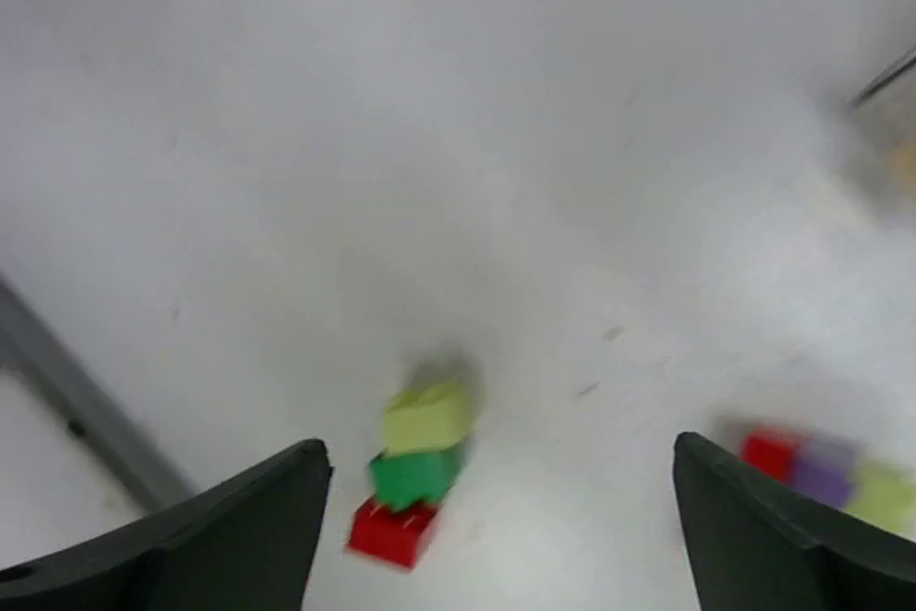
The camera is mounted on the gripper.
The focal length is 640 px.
How far ahead of your fingertips is the green brick at (406, 480), counting only the way the gripper faces in cm? Round it.
Answer:
5 cm
You're trying to reach the purple lego. Move left or right?
Answer:
right
distance camera the purple lego
I need it in cm. Round it.
Answer:
23 cm
What's the left-right separation from the fingertips to the green brick at (406, 480) in cm? Round it.
Answer:
4 cm left
